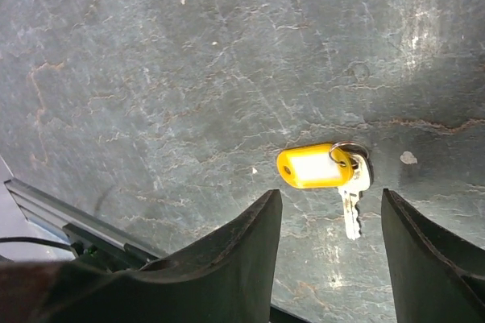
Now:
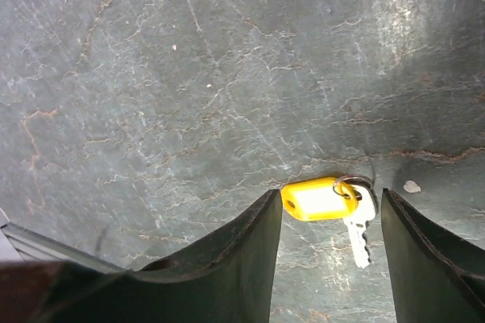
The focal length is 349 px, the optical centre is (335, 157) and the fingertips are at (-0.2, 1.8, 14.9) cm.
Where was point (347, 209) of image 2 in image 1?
[342, 177]
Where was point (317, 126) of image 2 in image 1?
[319, 90]
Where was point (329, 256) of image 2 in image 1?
[321, 226]
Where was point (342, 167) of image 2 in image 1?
[341, 133]
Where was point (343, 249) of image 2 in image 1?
[335, 219]
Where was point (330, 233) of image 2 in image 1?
[324, 203]
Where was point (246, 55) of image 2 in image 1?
[253, 12]
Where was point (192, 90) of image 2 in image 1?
[198, 47]
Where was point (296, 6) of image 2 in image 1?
out of view
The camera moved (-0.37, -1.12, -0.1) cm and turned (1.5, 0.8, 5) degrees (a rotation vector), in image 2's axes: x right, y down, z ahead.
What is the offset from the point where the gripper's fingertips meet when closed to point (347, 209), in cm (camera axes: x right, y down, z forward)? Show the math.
Match in image 1: (342, 177)
Lens distortion: small
With the camera's turn undone = (342, 177) rotated by (-1.5, -0.8, -5) degrees = (339, 186)
Parallax in y = 186 - 209 = -23 px
Pixels from centre = 186 - 157 = 29 px
Depth = (focal length × move down - pixels from centre × move ahead) / parallax = (349 × (-1.12) - 29 × (-0.1)) / (-23) = (-390.88 - (-2.9)) / (-23) = -387.98 / (-23) = 16.9 cm
Right of the camera = (x - centre x) × depth / focal length = (347 - 335) × 16.9 / 349 = 0.6 cm
Down from the camera = (y - centre y) × depth / focal length = (209 - 157) × 16.9 / 349 = 2.5 cm
From the fingertips = (right, down, depth) - fingertips = (0.6, 2.5, 16.9) - (-0.2, 1.8, 14.9) = (0.8, 0.7, 2.0) cm
Would closing now pinch that exact spot? no
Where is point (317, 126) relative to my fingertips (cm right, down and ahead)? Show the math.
Match in image 1: (319, 90)
Lens distortion: small
With the camera's turn undone = (319, 90) rotated by (-1.5, -0.8, -5) degrees = (309, 101)
Parallax in y = 101 - 126 = -25 px
Pixels from centre = 101 - 157 = -56 px
Depth = (focal length × move down - pixels from centre × move ahead) / parallax = (349 × (-1.12) - (-56) × (-0.1)) / (-25) = (-390.88 - 5.6) / (-25) = -396.48 / (-25) = 15.9 cm
Right of the camera = (x - centre x) × depth / focal length = (317 - 335) × 15.9 / 349 = -0.8 cm
Down from the camera = (y - centre y) × depth / focal length = (126 - 157) × 15.9 / 349 = -1.4 cm
From the fingertips = (right, down, depth) - fingertips = (-0.8, -1.4, 15.9) - (-0.2, 1.8, 14.9) = (-0.6, -3.2, 1.0) cm
Would closing now pinch that exact spot? no
